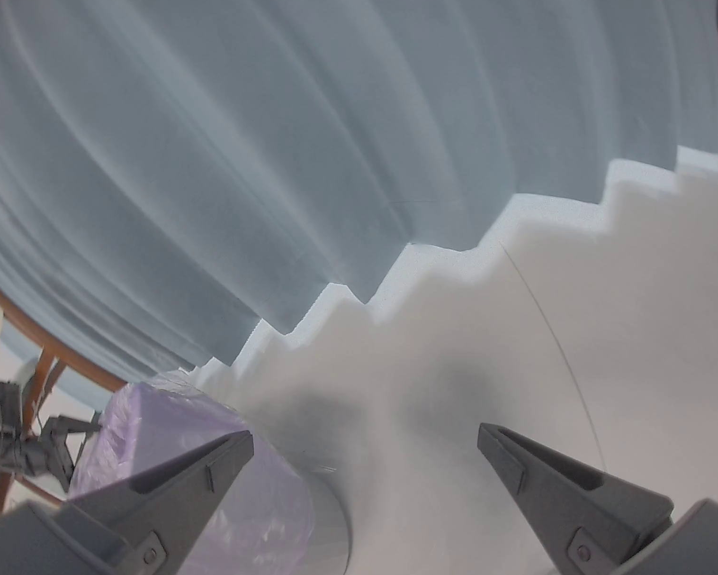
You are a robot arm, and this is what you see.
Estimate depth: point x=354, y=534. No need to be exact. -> about 0.19 meters
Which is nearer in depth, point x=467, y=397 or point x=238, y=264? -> point x=467, y=397
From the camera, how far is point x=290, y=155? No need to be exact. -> about 0.27 meters
